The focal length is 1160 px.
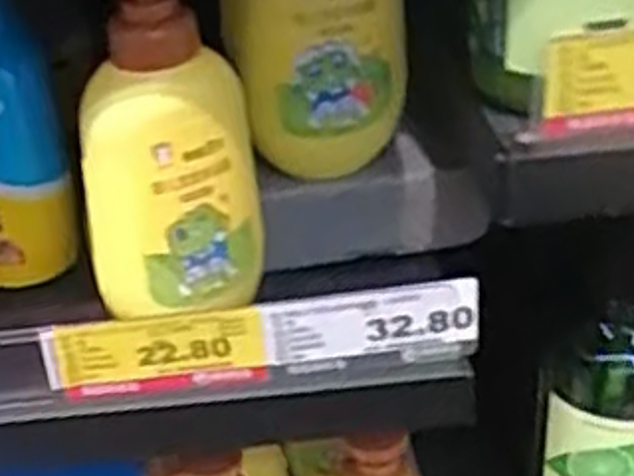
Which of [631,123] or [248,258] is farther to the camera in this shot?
[248,258]

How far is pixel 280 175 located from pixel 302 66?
0.189 ft

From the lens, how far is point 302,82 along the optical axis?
516 mm

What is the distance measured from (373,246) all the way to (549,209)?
134 millimetres

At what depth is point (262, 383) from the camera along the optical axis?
20.10 inches

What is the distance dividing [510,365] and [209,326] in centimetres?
22.1

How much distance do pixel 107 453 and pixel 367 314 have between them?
131 millimetres

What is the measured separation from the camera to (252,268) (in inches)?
20.69

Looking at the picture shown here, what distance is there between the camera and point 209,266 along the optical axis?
1.659 ft

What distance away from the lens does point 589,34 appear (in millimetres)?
457

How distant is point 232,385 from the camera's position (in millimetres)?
510

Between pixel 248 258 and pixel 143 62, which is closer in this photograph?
pixel 143 62

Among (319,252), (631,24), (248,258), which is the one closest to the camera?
(631,24)

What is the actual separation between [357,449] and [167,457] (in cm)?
10.7

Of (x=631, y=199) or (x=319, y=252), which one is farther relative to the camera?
(x=319, y=252)

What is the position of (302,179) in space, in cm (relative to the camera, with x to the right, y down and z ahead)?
(-0.7, -2.7, 55.1)

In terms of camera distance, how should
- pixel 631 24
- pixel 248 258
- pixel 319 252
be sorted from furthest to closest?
pixel 319 252, pixel 248 258, pixel 631 24

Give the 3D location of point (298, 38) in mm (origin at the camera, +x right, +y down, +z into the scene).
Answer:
(-9, -85, 506)

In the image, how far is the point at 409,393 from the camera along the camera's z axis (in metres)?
0.514

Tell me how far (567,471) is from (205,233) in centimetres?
24.1

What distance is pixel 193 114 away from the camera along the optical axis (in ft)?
1.528

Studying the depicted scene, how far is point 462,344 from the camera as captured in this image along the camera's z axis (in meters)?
0.520

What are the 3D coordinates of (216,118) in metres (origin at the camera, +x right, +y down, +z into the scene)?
(-0.041, -0.049, 0.479)
